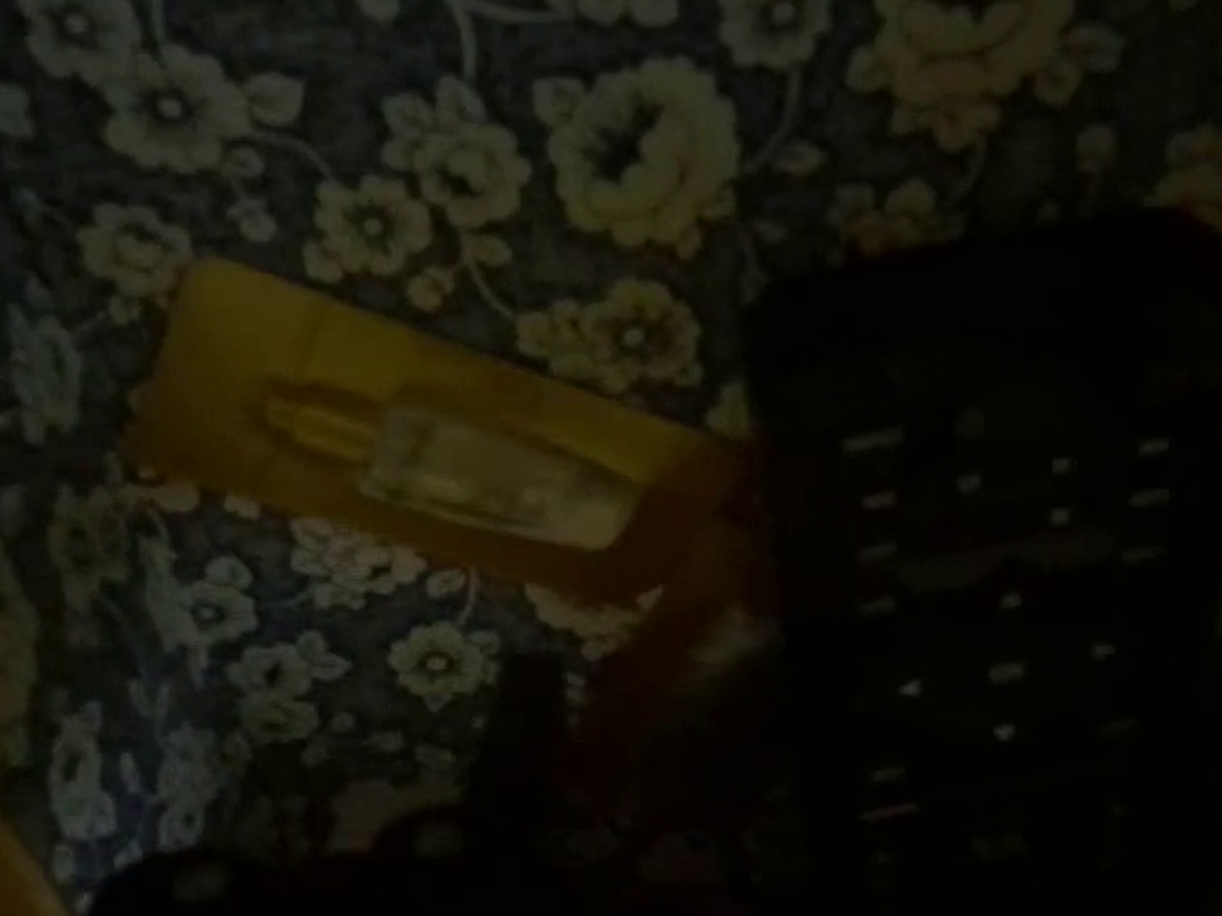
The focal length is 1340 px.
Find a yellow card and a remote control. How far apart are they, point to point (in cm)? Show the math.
Yellow card: pixel (231, 385), depth: about 15.4 cm
Remote control: pixel (1010, 568), depth: about 15.9 cm
Gap in the image plane: about 9.3 cm
Depth gap = 15.9 - 15.4 = 0.5 cm
Straight-line distance = sqrt(gap in the image plane^2 + depth gap^2) = sqrt(9.3^2 + 0.5^2) = 9.3 cm
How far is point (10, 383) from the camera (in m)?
0.135
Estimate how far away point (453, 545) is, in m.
0.173
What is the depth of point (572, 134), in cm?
14.0
